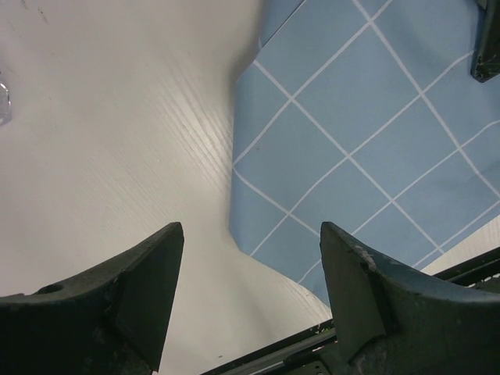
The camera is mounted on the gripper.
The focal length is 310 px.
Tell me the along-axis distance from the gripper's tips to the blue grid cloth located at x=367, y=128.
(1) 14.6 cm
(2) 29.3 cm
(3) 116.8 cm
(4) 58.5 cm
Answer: 1
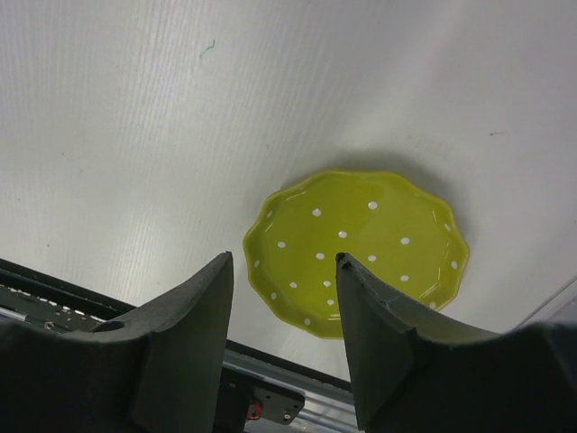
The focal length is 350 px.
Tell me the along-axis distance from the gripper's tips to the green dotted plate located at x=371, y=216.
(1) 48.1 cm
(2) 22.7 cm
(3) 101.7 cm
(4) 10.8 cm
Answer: 4
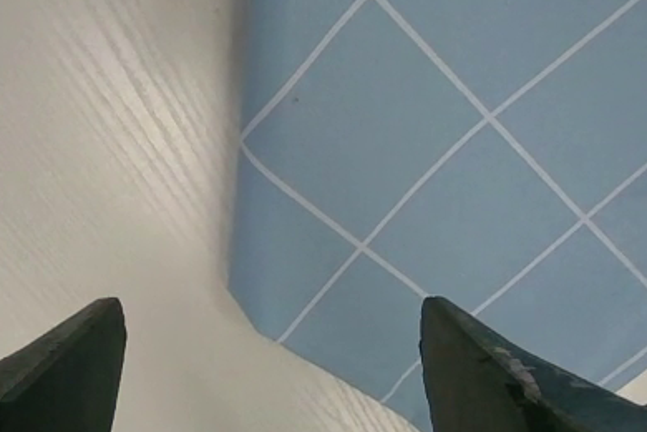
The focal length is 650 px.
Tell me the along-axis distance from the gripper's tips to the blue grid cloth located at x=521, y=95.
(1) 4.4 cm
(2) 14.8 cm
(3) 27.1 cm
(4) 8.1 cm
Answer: 2
